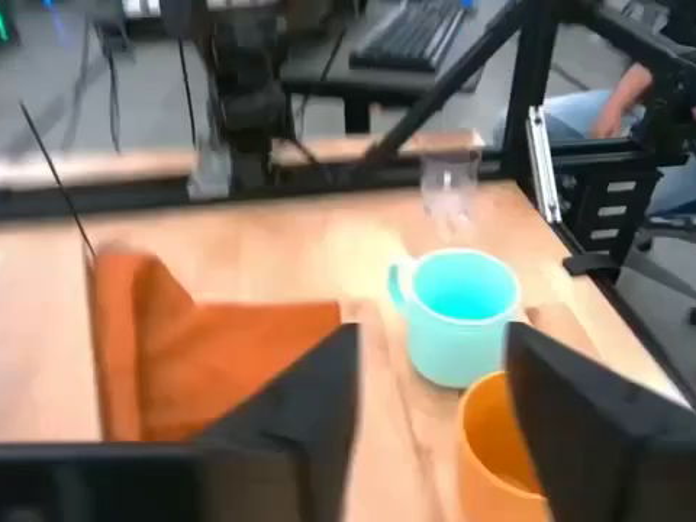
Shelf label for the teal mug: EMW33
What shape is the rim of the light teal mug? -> The rim of the mug is round.
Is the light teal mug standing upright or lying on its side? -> Standing upright
Estimate the camera's range to point x=234, y=242. -> 559 millimeters
Camera distance of the small orange cup @ x=496, y=434? -> 289 millimeters
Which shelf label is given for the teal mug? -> The teal mug's shelf label is EMW33.
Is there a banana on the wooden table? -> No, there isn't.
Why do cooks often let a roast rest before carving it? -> Resting helps the meat keep more of its juices when it is cut.
